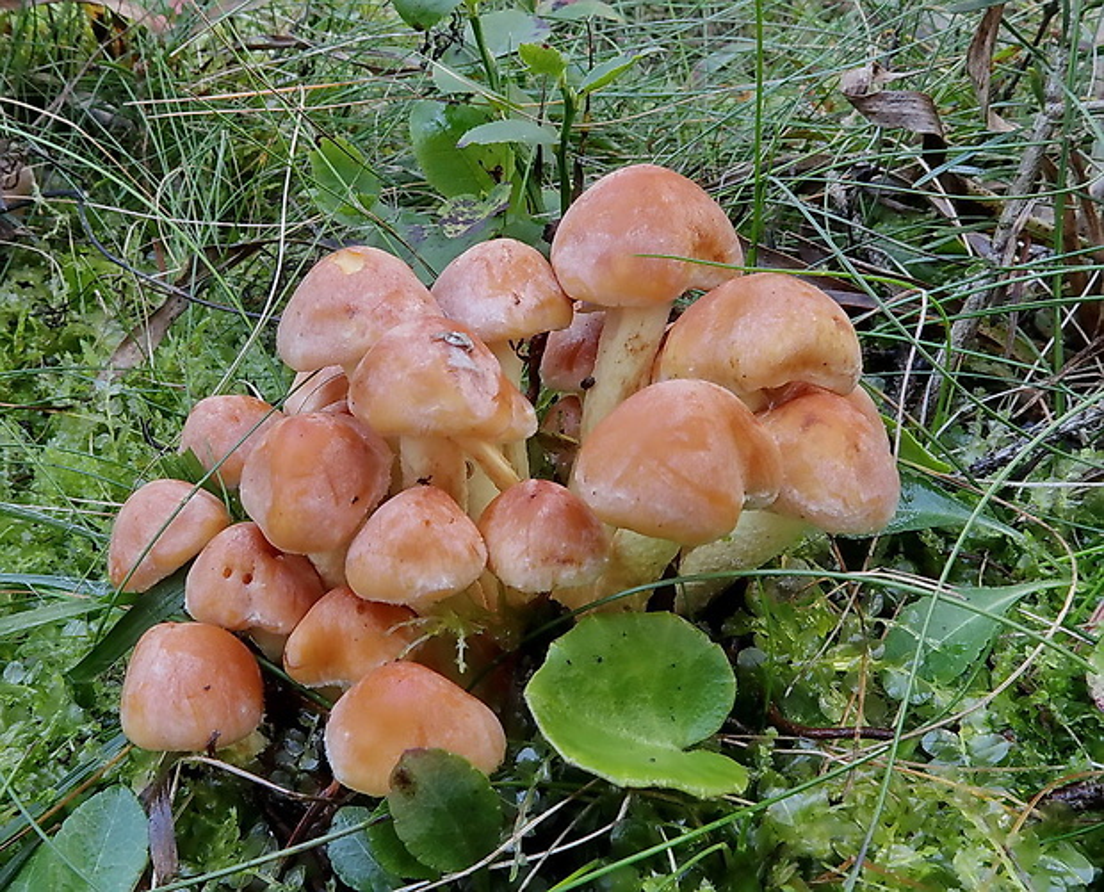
What's the camera's distance to the orange mushroom cap near (677, 463)? A rough figure will do.
10 inches
What's the camera's distance to the point at (1095, 618)? A rough figure will do.
11 inches
What's the camera's distance to the green leaf near (638, 702)? A rough figure will do.
10 inches
What's the camera's distance to the clustered mushroom near (456, 463)? A rough figure will do.
11 inches
What's the camera's distance to the cracked mushroom cap near (763, 339)? A rough figure will do.
10 inches
